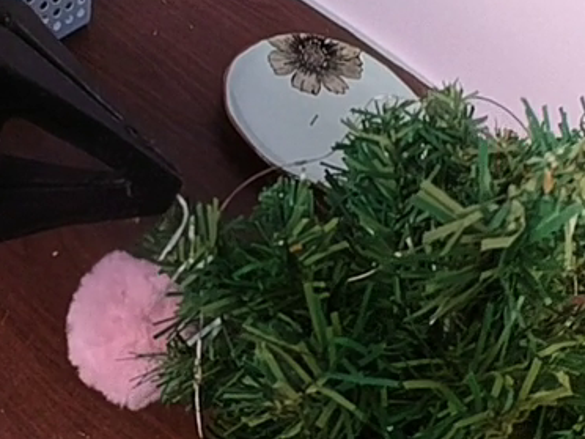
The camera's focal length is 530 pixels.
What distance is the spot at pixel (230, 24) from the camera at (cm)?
54.1cm
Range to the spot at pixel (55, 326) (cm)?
32.5cm
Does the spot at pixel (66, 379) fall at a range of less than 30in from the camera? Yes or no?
yes
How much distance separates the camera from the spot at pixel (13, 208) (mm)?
140mm
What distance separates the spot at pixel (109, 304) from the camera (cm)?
19.9cm
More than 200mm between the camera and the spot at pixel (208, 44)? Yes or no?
yes
